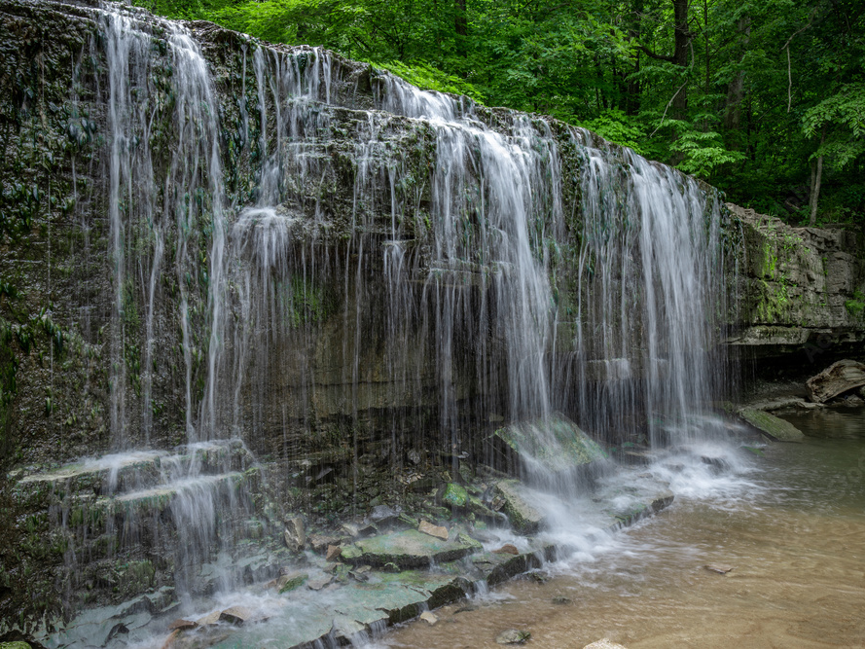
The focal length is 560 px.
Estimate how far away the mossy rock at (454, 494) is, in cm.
602.3
